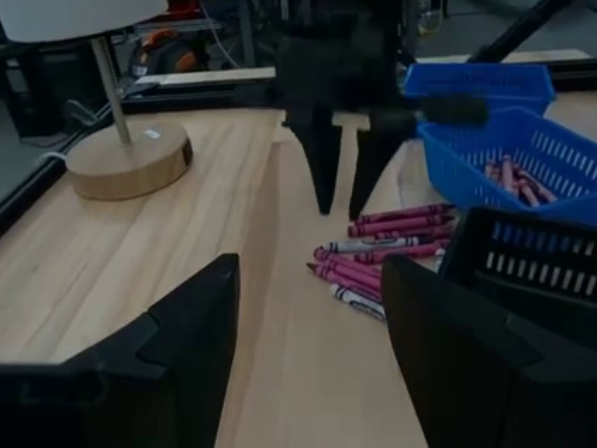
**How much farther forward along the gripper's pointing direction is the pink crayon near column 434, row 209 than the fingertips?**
10.9 inches

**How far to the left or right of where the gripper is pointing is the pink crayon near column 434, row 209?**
right: 5.1 inches

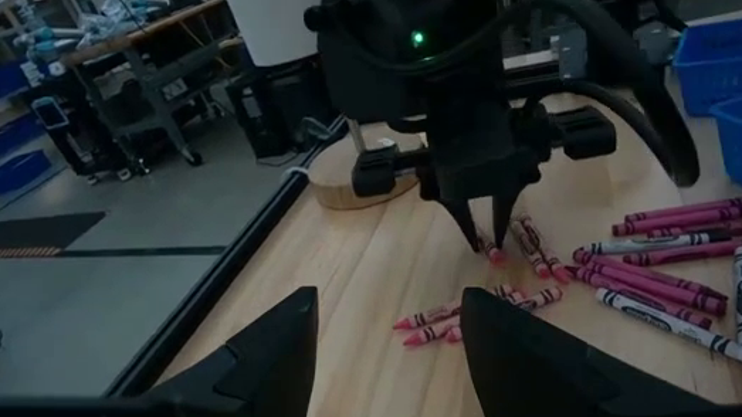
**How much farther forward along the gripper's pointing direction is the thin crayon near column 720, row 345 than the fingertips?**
4.5 inches

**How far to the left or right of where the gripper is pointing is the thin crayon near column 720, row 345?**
right: 7.4 inches

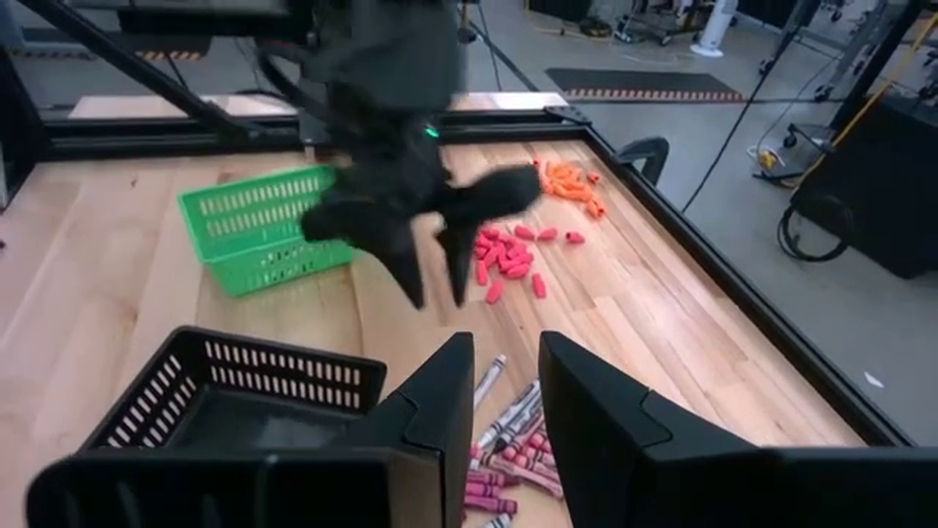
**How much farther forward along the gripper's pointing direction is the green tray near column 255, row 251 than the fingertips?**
11.3 inches

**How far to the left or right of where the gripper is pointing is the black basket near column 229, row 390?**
left: 7.6 inches

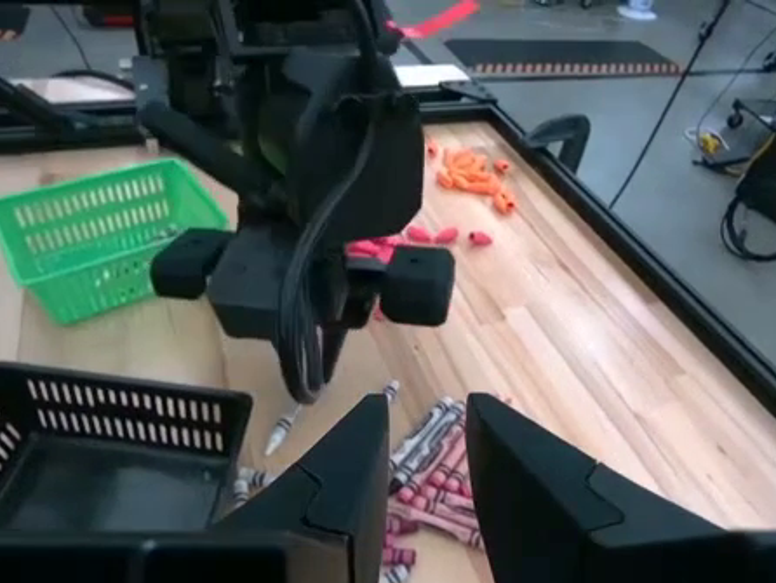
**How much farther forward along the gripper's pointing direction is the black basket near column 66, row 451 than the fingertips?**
7.8 inches

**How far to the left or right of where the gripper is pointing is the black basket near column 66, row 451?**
left: 8.1 inches

